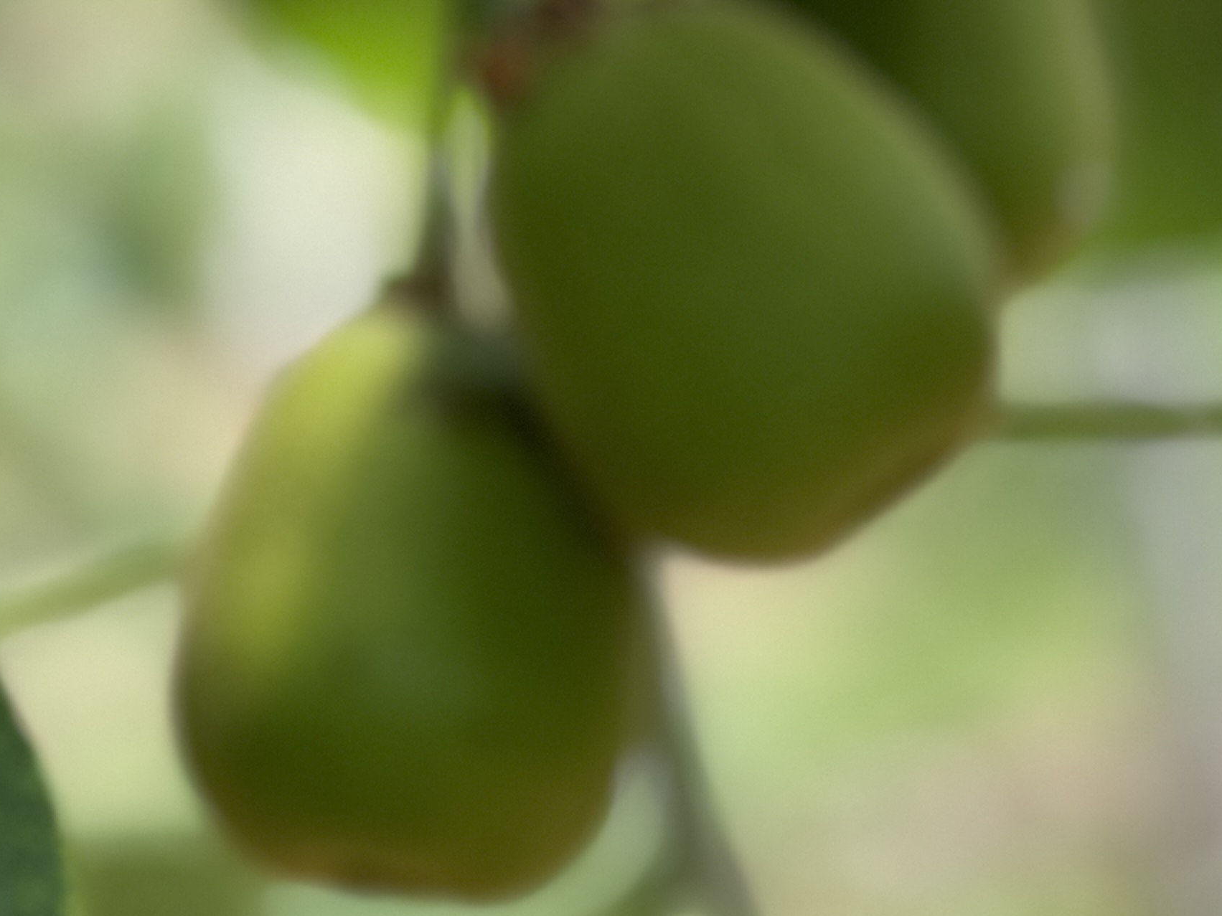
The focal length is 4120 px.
The physical width of the green unripe kiwi at [402, 625] comes out to 0.046m.
The estimated distance from the green unripe kiwi at [402, 625] to the cluster of kiwi fruit at [674, 203] is 0.051m.
The photo places the green unripe kiwi at [402, 625] at a depth of 0.420m.
